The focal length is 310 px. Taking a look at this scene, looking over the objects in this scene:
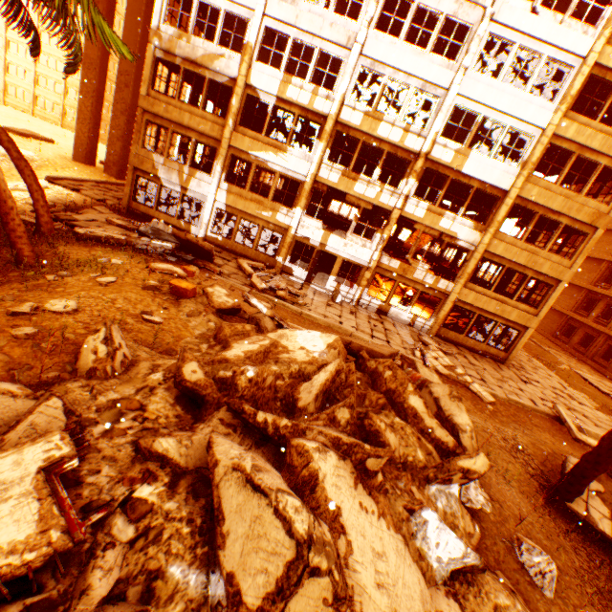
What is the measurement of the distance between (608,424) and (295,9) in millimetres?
25792

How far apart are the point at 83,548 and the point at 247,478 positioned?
153 cm

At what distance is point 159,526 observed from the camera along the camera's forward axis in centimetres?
299

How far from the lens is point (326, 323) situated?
1368 cm

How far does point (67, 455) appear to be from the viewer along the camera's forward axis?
9.80 feet

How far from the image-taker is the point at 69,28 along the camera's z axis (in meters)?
10.4

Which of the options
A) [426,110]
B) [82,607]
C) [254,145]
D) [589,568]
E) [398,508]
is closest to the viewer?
[82,607]

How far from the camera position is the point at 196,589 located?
281 centimetres

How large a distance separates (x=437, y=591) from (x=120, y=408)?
510cm

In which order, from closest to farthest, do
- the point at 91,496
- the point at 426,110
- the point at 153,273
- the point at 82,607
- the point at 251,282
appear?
the point at 82,607, the point at 91,496, the point at 153,273, the point at 251,282, the point at 426,110

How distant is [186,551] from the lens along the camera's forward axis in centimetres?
295

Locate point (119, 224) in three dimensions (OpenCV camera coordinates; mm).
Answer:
(-9417, -4118, 15414)

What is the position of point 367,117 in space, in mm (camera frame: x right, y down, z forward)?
(3116, -9542, 15461)

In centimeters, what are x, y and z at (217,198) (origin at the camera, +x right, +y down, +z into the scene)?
(-508, -618, 1758)

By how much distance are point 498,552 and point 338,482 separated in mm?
4597

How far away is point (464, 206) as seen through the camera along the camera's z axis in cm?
1628

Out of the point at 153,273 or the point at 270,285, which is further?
the point at 270,285

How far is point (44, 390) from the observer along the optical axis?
4.35 metres

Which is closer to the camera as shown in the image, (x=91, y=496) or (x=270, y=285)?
(x=91, y=496)

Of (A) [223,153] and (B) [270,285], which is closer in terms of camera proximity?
(B) [270,285]

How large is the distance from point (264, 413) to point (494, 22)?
1950 centimetres

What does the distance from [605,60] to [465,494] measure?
19.4 m

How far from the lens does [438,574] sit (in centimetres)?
434
